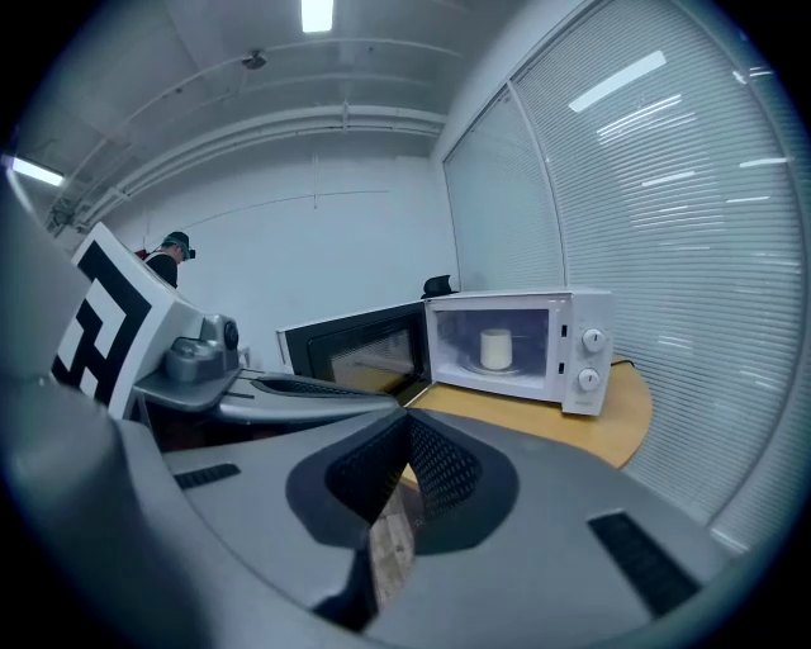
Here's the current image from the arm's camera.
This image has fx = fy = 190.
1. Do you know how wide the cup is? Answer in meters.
0.086 meters
